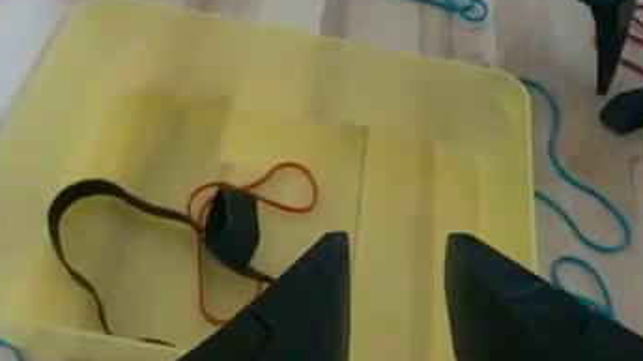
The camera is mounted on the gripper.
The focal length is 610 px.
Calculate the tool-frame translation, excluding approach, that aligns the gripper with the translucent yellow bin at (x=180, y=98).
115 mm to the left; 42 mm down
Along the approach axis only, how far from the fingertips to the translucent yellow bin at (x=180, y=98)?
About 273 mm
